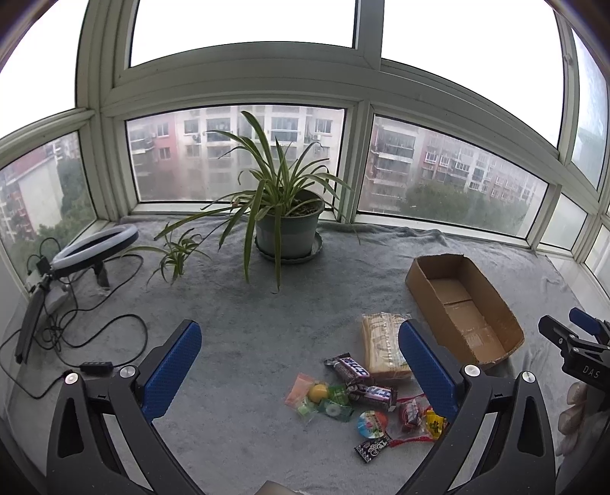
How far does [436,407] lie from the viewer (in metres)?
0.064

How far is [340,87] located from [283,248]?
36.8cm

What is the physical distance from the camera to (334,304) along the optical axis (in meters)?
0.407

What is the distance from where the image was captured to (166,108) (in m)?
0.450

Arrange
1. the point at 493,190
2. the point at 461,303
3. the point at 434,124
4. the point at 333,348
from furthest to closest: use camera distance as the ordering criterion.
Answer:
the point at 493,190 → the point at 434,124 → the point at 461,303 → the point at 333,348

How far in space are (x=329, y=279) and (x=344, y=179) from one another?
0.261m

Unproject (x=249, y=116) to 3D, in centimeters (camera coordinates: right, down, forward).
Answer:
(-10.5, -28.3, 41.7)

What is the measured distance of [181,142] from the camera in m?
0.533

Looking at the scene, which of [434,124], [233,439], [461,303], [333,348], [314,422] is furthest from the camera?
[434,124]

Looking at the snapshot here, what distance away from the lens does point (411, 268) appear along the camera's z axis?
429 millimetres

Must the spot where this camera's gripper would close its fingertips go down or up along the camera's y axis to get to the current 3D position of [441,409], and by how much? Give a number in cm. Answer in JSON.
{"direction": "down", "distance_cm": 2.3}

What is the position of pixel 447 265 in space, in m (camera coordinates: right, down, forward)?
(0.332, 0.029, 0.457)

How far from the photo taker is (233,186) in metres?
0.618

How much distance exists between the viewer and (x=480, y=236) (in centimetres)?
64.4

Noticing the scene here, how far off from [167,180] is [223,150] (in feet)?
0.692

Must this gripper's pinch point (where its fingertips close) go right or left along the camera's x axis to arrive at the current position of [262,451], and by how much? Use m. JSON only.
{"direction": "left", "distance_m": 0.045}

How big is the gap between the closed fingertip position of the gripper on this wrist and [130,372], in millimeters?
94

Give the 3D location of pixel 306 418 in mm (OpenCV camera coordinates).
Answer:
(7, 207, 241)

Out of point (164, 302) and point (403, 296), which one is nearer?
point (164, 302)

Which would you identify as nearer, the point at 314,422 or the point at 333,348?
the point at 314,422

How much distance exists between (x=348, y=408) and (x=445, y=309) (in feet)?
0.713

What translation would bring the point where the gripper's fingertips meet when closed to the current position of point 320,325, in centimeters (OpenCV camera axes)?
(3.3, 8.2, 23.7)

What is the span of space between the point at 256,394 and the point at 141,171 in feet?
2.282

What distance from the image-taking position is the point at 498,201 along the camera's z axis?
1.952 ft

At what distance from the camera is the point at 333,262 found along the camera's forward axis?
0.500 metres

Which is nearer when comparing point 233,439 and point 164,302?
point 233,439

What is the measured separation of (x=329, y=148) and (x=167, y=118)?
0.449 m
